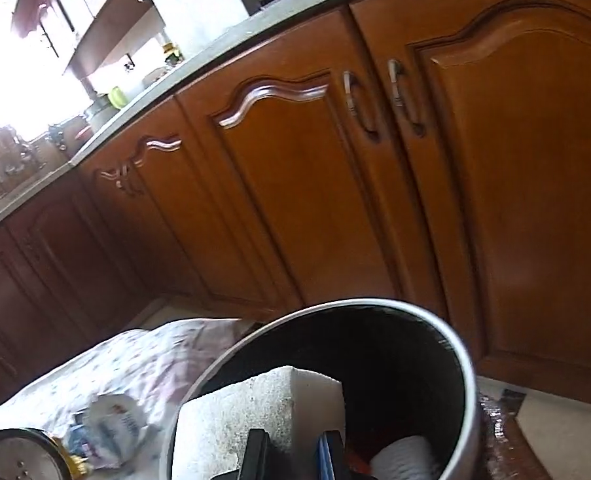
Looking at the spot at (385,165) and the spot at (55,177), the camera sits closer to the spot at (385,165).
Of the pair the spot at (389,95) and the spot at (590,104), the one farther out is the spot at (389,95).
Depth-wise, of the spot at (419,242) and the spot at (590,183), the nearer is the spot at (590,183).
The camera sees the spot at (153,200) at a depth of 46.2 inches.
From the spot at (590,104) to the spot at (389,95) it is 10.6 inches.
